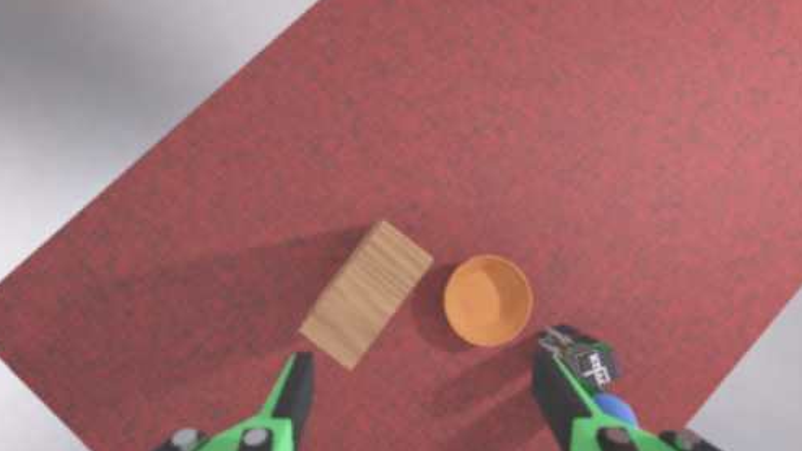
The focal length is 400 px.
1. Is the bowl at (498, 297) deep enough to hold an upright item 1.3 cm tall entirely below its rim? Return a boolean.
true
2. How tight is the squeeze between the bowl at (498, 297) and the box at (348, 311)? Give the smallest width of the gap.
6.1 cm
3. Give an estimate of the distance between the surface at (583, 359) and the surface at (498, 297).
13.2 cm
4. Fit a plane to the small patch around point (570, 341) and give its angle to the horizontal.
90°
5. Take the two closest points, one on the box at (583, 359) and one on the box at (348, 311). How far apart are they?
20.7 cm
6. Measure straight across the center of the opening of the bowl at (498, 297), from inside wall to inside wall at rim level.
11.1 cm
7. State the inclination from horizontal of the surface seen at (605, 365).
0°
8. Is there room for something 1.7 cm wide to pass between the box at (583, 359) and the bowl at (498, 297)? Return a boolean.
true
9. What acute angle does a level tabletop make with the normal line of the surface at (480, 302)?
90°
